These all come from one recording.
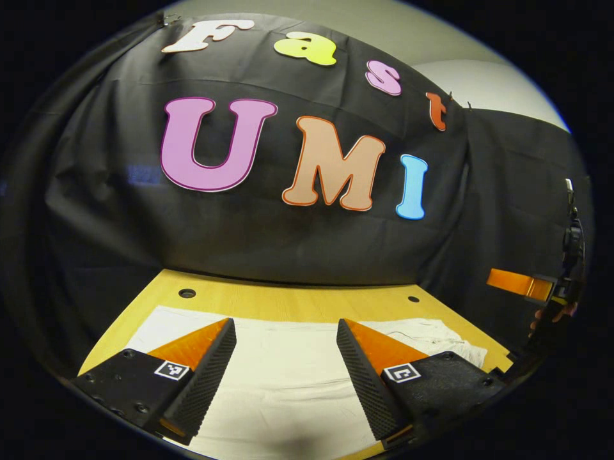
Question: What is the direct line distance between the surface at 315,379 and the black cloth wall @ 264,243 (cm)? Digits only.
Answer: 44.7

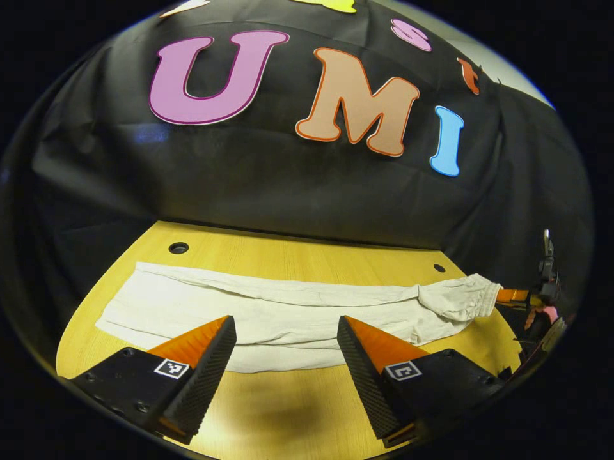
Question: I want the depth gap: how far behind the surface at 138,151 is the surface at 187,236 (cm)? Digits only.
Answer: 17.2

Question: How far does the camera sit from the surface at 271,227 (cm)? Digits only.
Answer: 56.1

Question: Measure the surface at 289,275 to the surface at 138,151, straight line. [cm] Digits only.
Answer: 51.3

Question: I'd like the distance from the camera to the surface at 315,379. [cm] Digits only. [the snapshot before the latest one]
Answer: 27.2

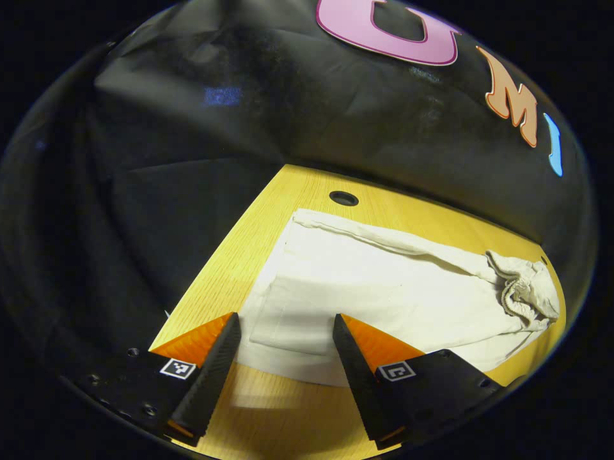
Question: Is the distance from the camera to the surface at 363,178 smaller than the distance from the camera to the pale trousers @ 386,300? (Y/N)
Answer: N

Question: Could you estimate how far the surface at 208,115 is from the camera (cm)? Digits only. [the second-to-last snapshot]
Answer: 33.1

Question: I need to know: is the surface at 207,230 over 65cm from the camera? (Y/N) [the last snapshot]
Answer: N

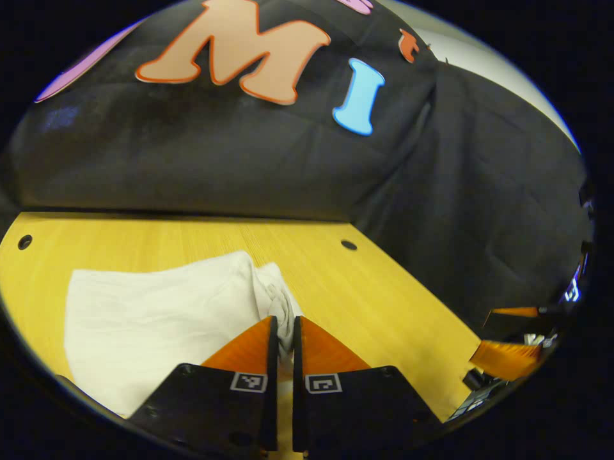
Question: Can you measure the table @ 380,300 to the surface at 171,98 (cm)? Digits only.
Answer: 56.8

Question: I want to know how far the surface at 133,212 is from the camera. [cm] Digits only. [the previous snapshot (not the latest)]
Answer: 33.5

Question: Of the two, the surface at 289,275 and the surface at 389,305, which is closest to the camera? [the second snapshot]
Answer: surface at 389,305

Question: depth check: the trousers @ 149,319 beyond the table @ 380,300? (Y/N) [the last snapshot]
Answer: N

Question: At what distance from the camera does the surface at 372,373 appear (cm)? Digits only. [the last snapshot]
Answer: 6.3

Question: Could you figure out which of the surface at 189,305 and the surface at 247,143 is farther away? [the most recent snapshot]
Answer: surface at 247,143

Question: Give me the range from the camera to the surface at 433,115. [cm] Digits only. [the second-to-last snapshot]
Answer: 27.9

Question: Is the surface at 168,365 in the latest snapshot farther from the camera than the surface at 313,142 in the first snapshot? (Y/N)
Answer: N

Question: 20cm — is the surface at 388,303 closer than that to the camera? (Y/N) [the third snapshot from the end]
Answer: N

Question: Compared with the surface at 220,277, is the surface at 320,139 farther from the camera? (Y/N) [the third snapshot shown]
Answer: Y

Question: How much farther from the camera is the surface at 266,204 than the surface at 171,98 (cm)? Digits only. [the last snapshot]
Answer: 24.9

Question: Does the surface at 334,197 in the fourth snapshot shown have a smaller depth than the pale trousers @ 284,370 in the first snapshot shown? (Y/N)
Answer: N

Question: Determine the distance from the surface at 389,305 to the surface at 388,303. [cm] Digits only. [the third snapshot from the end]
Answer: 0.6

